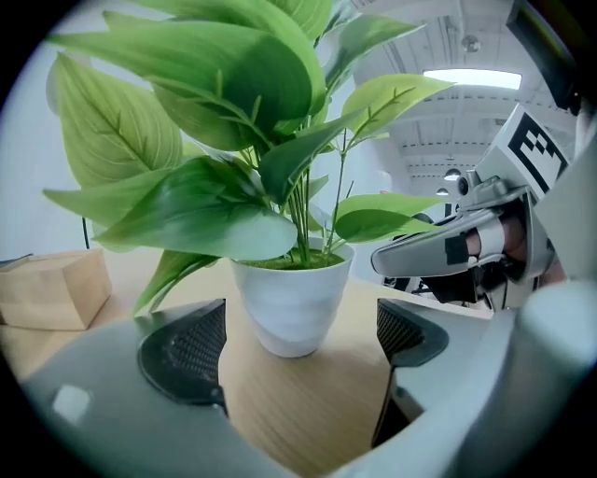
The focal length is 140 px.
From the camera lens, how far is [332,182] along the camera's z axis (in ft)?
2.889
